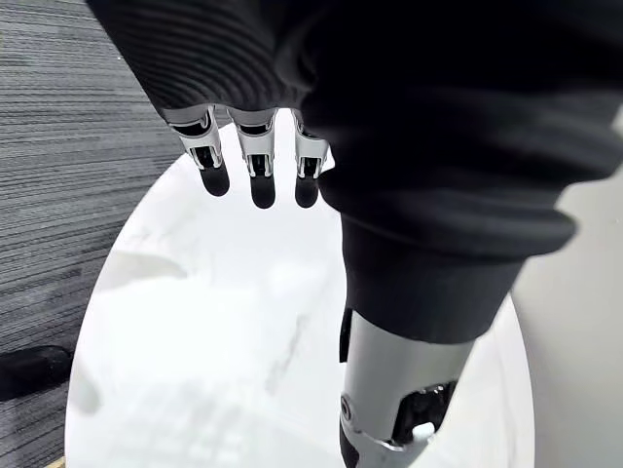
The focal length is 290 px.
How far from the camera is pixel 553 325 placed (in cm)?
50.5

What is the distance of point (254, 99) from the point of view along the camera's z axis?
8.7 cm

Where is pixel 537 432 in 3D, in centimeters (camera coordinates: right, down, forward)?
(34.6, 29.9, 46.8)

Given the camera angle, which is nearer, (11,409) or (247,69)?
(247,69)

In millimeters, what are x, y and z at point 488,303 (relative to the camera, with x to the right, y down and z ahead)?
(33, 12, 57)

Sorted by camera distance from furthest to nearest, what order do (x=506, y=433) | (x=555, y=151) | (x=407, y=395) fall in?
(x=506, y=433), (x=407, y=395), (x=555, y=151)

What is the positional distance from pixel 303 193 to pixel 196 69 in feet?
0.367

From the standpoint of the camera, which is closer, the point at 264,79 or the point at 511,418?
the point at 264,79

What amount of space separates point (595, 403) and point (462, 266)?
569 mm

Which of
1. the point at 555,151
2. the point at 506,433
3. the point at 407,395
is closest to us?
the point at 555,151

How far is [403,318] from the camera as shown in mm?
60

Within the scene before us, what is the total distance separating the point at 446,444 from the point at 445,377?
0.405 meters

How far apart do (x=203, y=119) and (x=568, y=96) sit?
12.1cm

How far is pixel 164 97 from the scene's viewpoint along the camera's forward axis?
3.58 inches

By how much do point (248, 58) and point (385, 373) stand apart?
0.078m

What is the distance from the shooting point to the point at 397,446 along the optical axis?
7.3 cm

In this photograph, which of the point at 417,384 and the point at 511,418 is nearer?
the point at 417,384

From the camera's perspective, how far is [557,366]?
47.9 cm

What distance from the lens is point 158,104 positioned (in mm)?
95

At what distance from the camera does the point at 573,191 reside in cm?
53.2

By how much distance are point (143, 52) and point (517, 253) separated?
9.3 centimetres

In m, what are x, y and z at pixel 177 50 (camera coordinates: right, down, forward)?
(-0.034, -0.046, 0.070)

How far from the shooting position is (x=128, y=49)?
0.234ft
